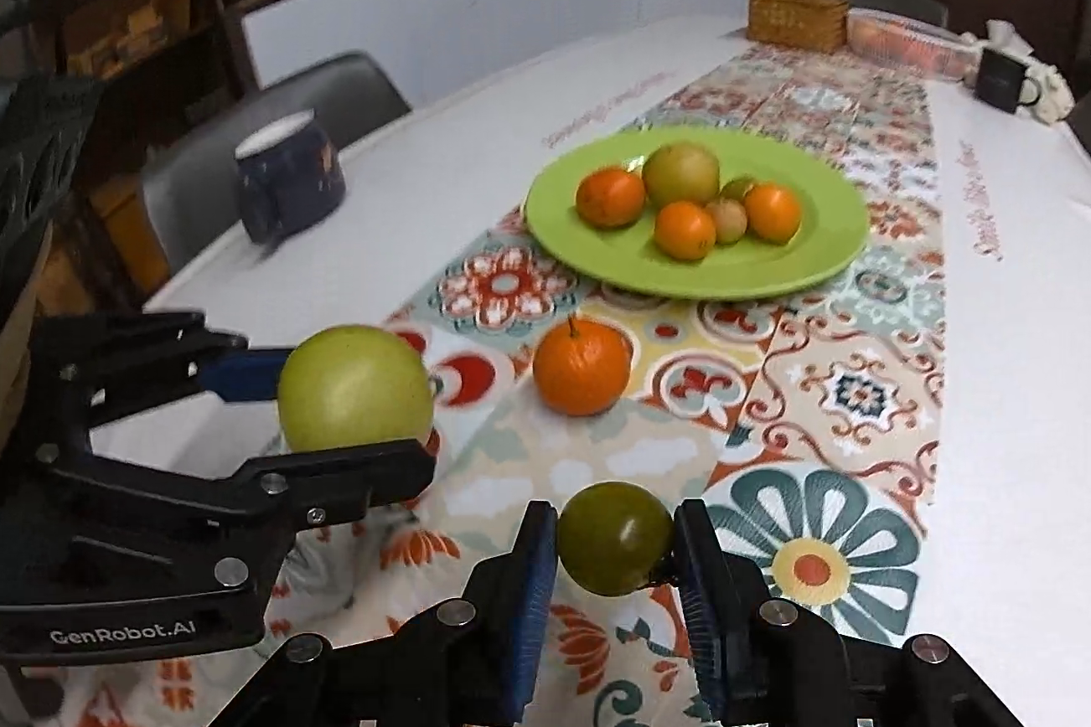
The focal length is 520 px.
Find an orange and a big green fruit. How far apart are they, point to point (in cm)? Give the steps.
Orange: at (684, 229), depth ≈ 26.8 cm
Big green fruit: at (354, 387), depth ≈ 12.3 cm
Difference in the image plane ≈ 13.3 cm
Depth difference = 26.8 - 12.3 = 14.5 cm
Straight-line distance = √(difference in the image plane² + depth difference²) = √(13.3² + 14.5²) = 19.7 cm
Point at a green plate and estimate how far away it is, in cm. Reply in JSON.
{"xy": [744, 270], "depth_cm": 26.6}
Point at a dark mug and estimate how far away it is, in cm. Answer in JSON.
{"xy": [288, 172], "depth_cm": 32.5}
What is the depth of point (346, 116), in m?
0.517
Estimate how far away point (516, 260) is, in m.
0.305
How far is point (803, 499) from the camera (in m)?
0.188
